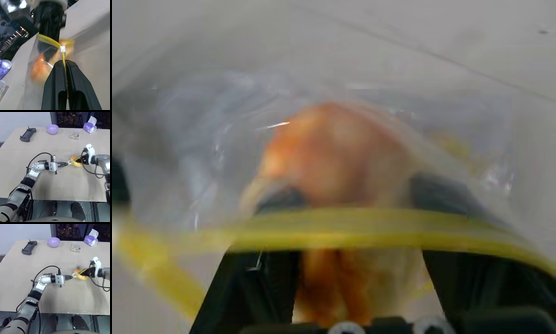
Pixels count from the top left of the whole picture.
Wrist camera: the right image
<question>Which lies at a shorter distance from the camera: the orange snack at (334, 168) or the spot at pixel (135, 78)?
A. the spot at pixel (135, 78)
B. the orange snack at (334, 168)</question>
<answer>B.</answer>
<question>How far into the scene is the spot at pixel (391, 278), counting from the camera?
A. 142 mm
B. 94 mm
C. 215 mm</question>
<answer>B.</answer>
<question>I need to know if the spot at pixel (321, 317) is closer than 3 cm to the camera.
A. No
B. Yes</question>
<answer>A.</answer>
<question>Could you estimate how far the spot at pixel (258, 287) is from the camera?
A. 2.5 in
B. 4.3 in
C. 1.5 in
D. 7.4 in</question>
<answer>A.</answer>
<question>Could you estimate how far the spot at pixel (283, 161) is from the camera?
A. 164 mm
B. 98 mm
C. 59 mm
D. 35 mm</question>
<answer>B.</answer>
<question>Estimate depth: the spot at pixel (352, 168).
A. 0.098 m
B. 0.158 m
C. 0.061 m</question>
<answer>A.</answer>
